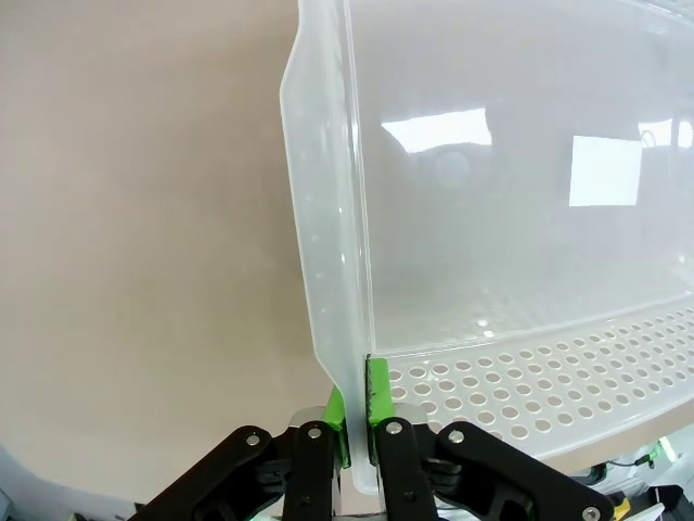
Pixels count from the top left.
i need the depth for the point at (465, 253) around 18.7 cm
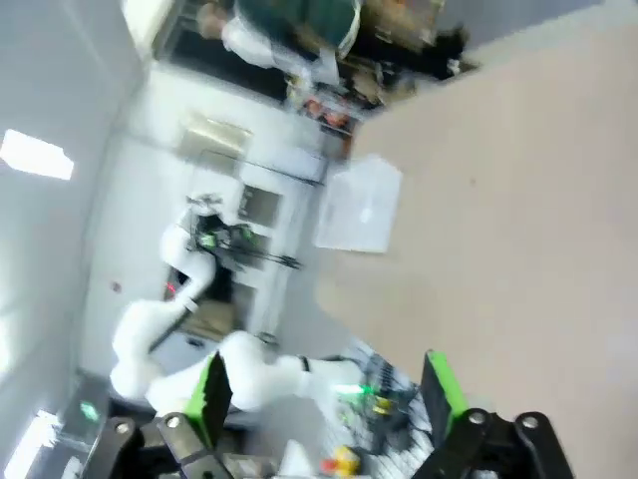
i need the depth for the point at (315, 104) around 318.4 cm
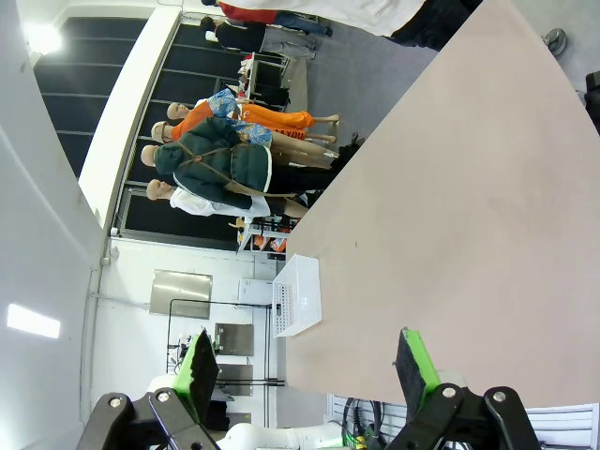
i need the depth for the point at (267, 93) around 506.1 cm
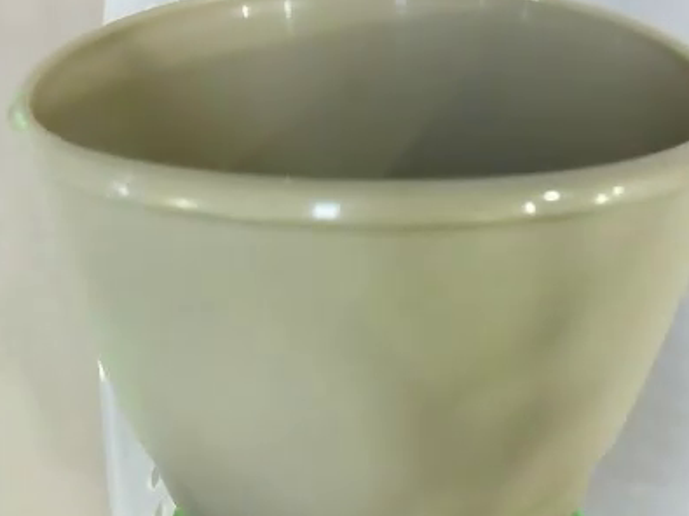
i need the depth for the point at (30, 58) around 22.6 cm
